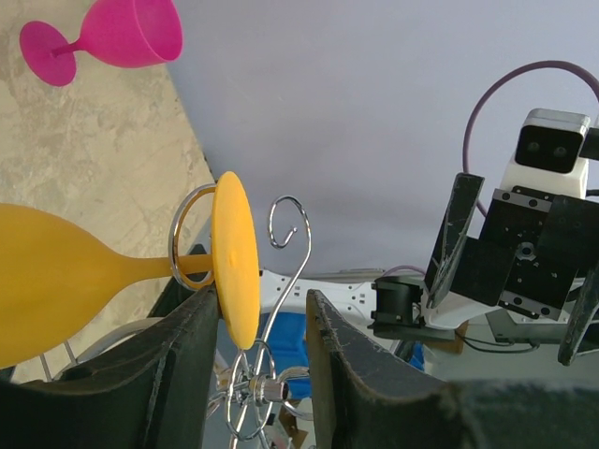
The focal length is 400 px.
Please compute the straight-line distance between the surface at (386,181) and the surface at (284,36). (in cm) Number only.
33.3
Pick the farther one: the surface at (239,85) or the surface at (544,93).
surface at (239,85)
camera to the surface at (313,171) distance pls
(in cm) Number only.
83.7
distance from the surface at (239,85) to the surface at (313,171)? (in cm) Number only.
22.4
